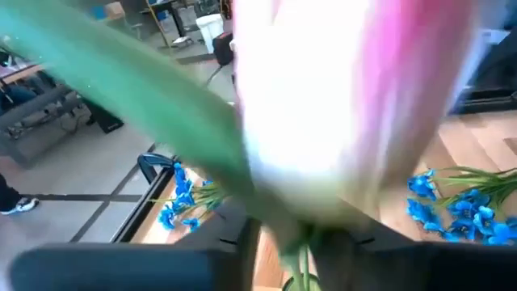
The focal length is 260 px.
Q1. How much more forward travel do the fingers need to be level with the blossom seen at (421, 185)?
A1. 9.5 inches

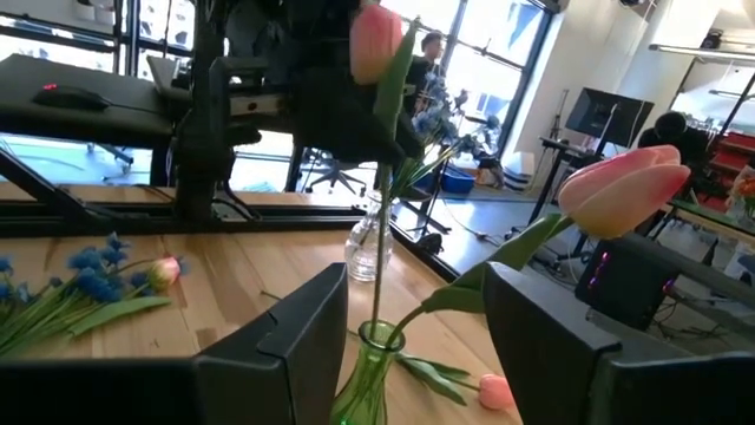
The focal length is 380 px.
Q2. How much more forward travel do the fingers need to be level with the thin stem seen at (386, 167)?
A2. 5.9 inches

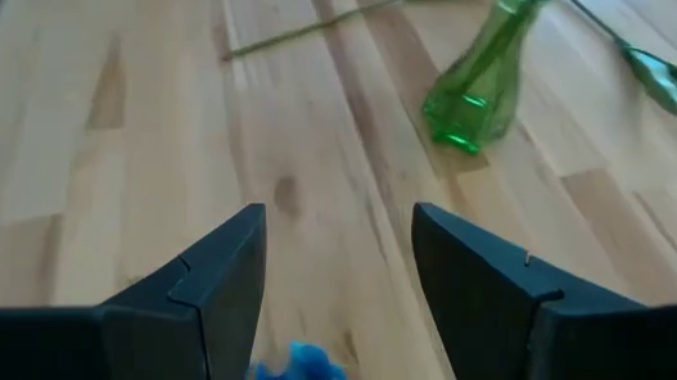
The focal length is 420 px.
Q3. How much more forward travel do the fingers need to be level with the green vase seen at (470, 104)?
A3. 7.4 inches

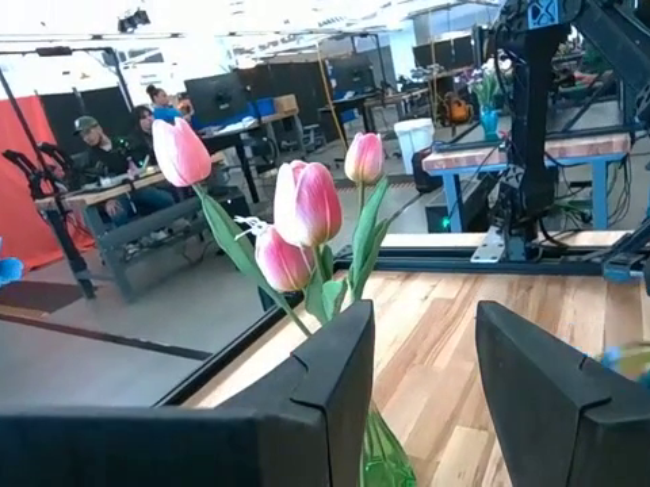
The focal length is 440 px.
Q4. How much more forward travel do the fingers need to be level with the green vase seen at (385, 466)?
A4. 7.5 inches

